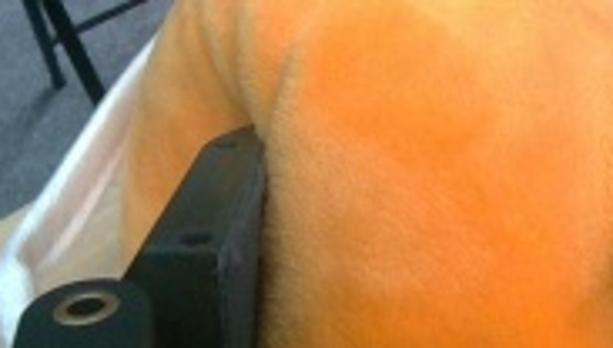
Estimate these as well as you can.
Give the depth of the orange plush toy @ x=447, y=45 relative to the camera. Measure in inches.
3.6 inches.

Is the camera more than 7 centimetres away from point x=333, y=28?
Yep.

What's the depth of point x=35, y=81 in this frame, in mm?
1300 millimetres.

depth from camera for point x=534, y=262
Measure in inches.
3.2 inches.

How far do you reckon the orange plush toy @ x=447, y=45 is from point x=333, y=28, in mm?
15 millimetres.

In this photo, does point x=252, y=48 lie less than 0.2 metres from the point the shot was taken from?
Yep.

